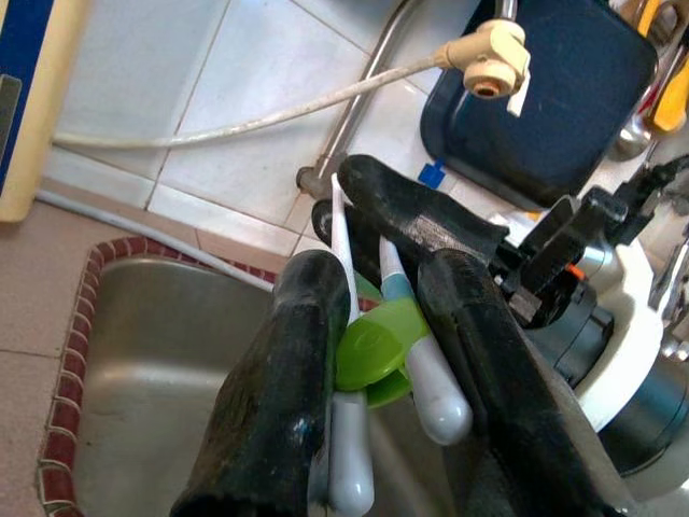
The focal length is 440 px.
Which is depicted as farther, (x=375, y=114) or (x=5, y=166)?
(x=375, y=114)

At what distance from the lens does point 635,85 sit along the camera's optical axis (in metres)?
0.599

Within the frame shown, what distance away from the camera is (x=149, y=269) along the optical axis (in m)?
0.416

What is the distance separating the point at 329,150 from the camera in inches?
20.56

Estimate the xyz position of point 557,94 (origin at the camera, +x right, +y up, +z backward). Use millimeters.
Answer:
(275, 214, -566)

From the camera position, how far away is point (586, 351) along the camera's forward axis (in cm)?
12.1

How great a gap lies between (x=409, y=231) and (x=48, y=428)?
0.205 metres

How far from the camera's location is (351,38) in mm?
499

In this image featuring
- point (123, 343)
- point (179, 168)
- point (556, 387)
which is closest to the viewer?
point (556, 387)

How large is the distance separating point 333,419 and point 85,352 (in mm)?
253

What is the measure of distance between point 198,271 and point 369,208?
1.194 ft

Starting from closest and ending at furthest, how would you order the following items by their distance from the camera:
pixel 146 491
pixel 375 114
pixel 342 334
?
pixel 342 334 → pixel 146 491 → pixel 375 114

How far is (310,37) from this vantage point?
1.579ft

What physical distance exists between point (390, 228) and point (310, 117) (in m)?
0.432

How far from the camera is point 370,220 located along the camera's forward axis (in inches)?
4.97

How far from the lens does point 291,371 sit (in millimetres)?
61

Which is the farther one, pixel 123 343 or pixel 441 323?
pixel 123 343

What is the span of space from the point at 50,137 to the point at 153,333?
8.73 inches

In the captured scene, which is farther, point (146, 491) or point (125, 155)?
point (125, 155)

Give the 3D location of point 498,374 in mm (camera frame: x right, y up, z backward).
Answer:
(21, -17, -61)

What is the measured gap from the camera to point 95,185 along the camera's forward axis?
17.76 inches

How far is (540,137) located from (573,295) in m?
0.527

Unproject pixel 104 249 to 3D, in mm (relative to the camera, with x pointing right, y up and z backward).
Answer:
(-210, 7, -373)
